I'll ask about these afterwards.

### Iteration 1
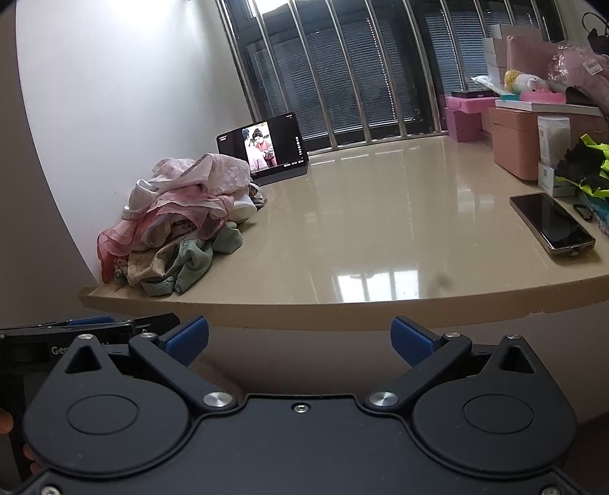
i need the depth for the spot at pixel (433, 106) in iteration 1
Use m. 0.839 metres

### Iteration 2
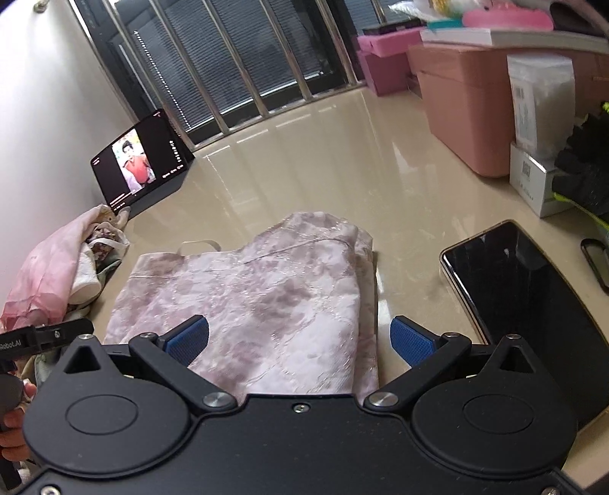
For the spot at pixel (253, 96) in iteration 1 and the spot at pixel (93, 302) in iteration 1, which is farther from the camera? the spot at pixel (253, 96) in iteration 1
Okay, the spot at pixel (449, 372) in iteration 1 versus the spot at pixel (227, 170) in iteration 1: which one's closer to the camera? the spot at pixel (449, 372) in iteration 1
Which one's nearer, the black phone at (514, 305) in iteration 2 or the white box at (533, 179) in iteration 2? the black phone
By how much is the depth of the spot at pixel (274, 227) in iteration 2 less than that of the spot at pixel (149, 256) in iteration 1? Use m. 0.247 metres
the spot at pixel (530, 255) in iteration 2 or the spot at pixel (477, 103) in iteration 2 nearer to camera the spot at pixel (530, 255) in iteration 2
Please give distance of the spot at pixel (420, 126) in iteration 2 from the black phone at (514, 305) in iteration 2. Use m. 0.334 metres
